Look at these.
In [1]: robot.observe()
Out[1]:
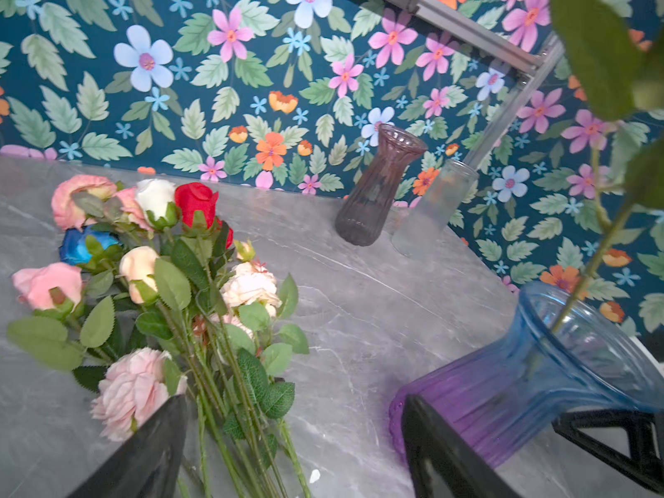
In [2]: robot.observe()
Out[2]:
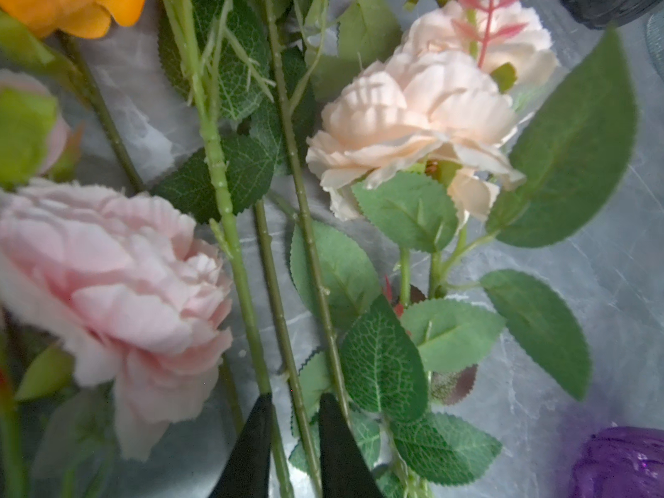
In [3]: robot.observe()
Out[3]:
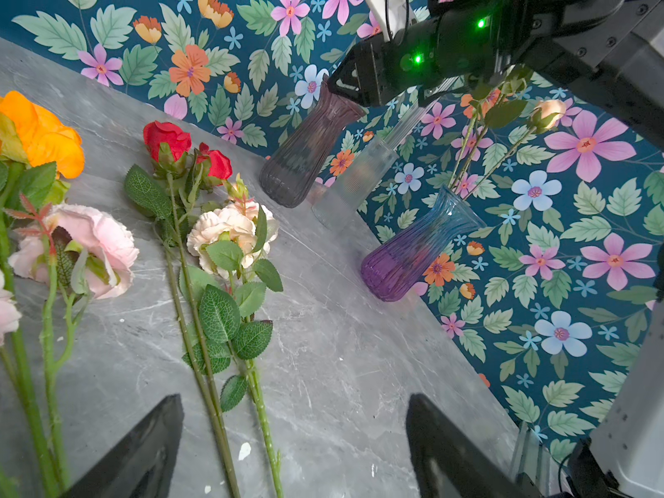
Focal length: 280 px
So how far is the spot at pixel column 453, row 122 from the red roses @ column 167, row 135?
Approximately 771 millimetres.
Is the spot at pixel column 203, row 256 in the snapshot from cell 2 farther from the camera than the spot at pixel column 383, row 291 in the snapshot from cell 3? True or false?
False.
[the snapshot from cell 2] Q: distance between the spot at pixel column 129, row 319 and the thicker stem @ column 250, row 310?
Approximately 50 millimetres.
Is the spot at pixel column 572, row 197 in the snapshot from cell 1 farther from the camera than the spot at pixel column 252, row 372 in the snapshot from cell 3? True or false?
True.
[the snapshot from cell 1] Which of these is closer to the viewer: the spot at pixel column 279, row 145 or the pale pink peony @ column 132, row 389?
The pale pink peony @ column 132, row 389.
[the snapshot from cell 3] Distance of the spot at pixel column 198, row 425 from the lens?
Approximately 196 millimetres.
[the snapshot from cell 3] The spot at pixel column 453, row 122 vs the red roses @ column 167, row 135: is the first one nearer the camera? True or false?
False.
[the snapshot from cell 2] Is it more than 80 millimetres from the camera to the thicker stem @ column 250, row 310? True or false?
True.
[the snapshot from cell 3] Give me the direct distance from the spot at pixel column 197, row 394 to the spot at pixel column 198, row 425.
Approximately 21 millimetres.
